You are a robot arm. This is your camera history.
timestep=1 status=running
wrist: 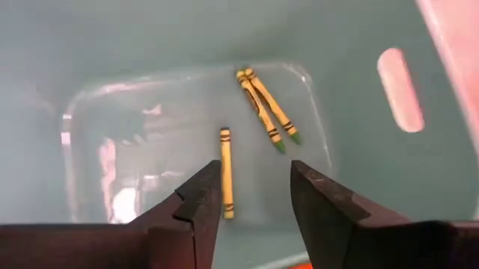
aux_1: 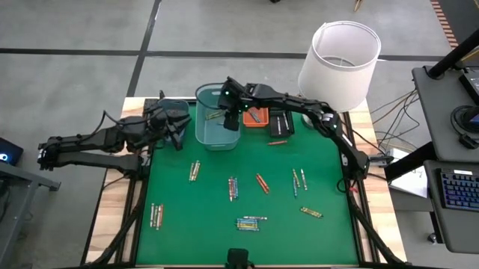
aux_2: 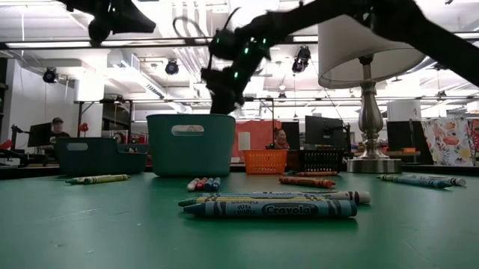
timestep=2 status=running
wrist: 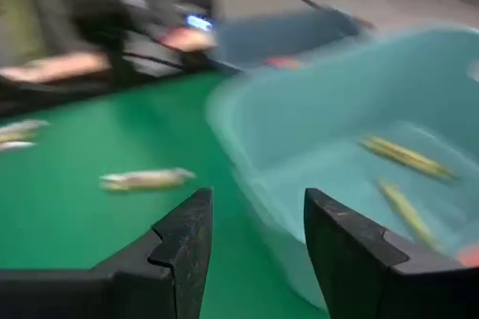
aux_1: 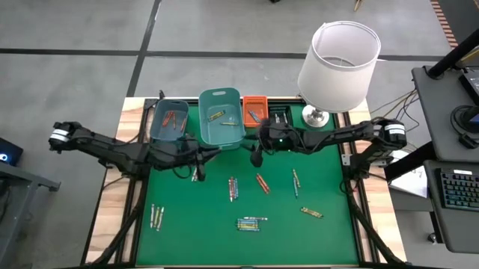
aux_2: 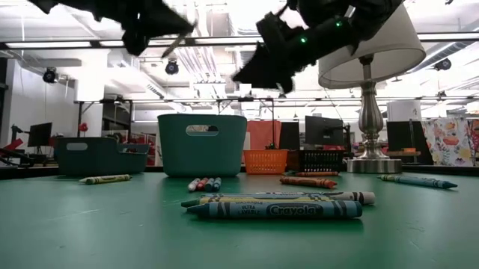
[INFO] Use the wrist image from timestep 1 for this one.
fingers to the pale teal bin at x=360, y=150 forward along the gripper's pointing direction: 3.9 inches
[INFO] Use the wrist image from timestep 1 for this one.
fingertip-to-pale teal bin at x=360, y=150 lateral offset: right by 3.8 inches
